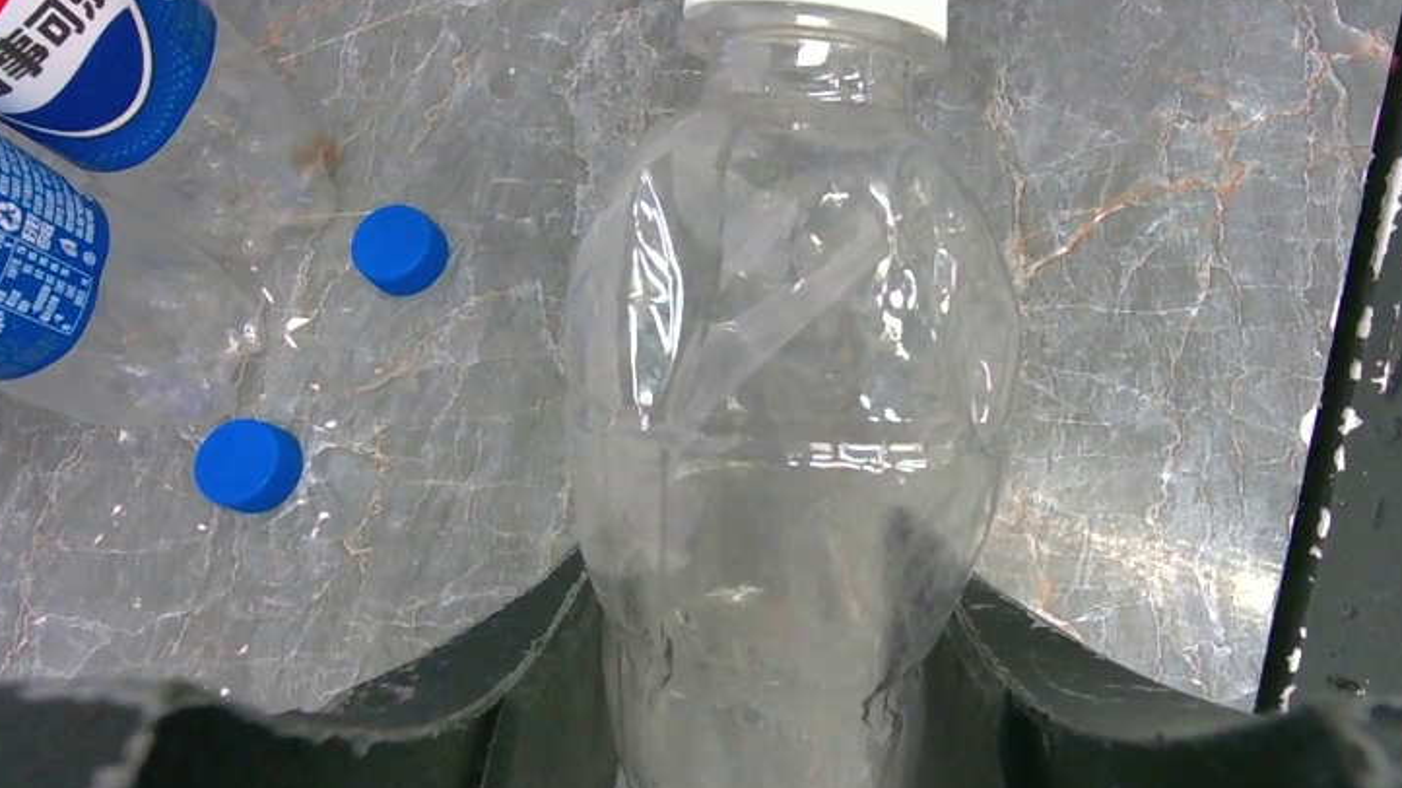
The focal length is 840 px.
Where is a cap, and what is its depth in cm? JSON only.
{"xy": [400, 245], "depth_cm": 28.5}
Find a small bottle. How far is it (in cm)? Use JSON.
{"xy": [92, 51], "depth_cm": 21.4}
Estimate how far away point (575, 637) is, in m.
0.095
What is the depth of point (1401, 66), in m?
0.283
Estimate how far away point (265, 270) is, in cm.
30.2
